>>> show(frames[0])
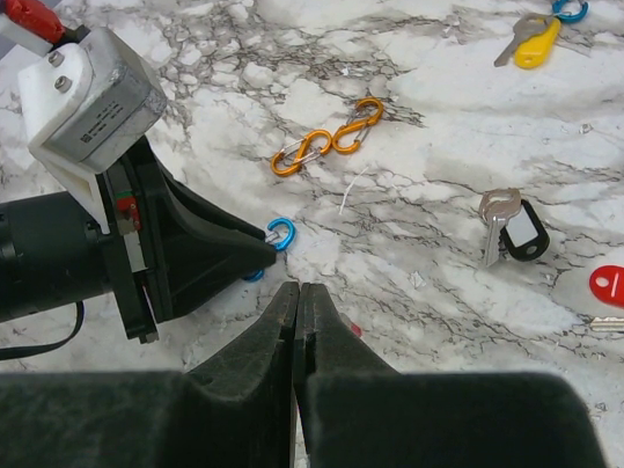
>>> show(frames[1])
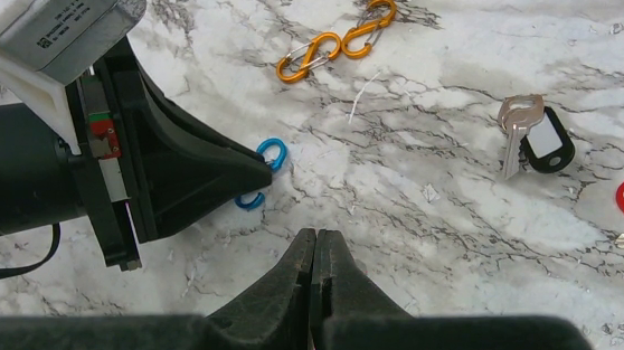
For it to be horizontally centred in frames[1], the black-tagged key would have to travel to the left.
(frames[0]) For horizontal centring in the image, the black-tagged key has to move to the left.
